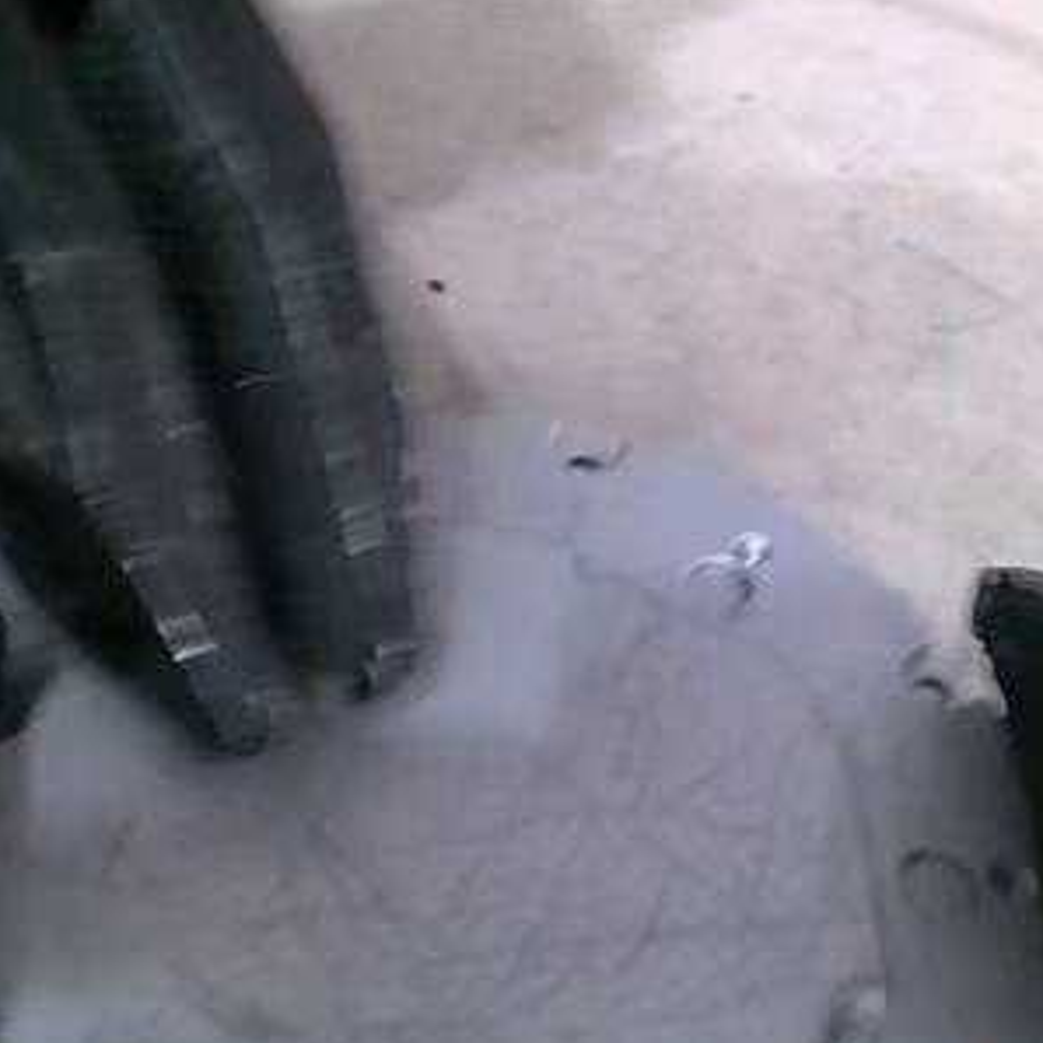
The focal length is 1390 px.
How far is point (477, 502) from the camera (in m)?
0.11
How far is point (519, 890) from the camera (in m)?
0.08
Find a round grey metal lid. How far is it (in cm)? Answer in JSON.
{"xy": [418, 1023], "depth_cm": 7.9}
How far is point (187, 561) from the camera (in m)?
0.08
